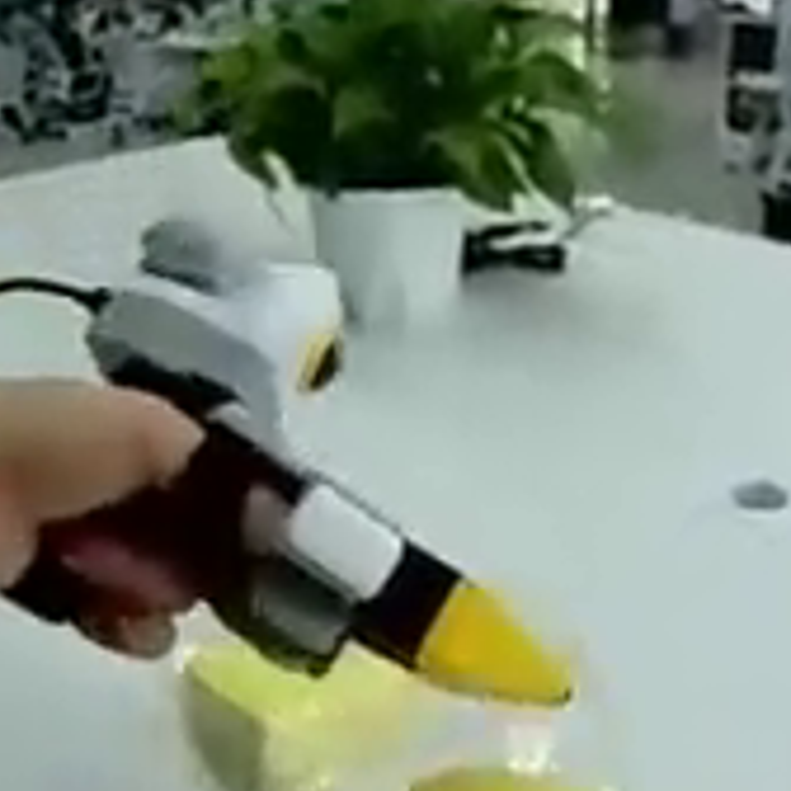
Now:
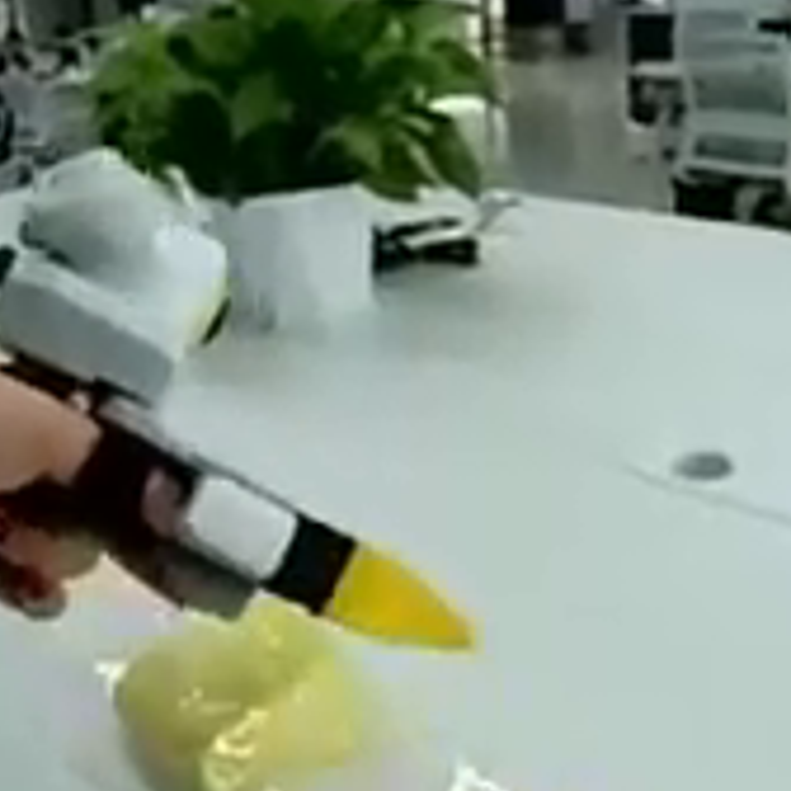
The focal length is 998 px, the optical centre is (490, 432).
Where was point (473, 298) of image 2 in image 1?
[556, 306]
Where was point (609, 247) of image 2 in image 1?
[693, 265]
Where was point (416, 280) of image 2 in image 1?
[503, 283]
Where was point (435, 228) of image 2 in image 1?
[525, 231]
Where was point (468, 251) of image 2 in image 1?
[555, 258]
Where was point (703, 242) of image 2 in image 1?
[785, 269]
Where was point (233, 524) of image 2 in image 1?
[335, 539]
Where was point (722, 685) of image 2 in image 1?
[758, 715]
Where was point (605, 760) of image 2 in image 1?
[639, 776]
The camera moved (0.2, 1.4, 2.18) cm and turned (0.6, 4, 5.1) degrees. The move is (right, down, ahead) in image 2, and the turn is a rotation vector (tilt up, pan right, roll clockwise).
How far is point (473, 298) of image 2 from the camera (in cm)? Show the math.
In image 1: (556, 306)
Lens distortion: small
With the camera's turn undone = (556, 306) rotated by (-0.6, -4, -5.1) degrees = (475, 315)
Parallax in y = 315 - 298 = 17 px
Pixels from centre = 315 - 432 = -117 px
Depth = (focal length * move down - pixels from centre * move ahead) / parallax = (998 * 1.4 - (-117) * 2.18) / 17 = (1397.2 - (-255.06)) / 17 = 1652.26 / 17 = 97.2 cm
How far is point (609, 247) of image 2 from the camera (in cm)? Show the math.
In image 1: (693, 265)
Lens distortion: small
With the camera's turn undone = (693, 265) rotated by (-0.6, -4, -5.1) degrees = (606, 263)
Parallax in y = 263 - 247 = 16 px
Pixels from centre = 263 - 432 = -169 px
Depth = (focal length * move down - pixels from centre * move ahead) / parallax = (998 * 1.4 - (-169) * 2.18) / 16 = (1397.2 - (-368.42)) / 16 = 1765.62 / 16 = 110.4 cm
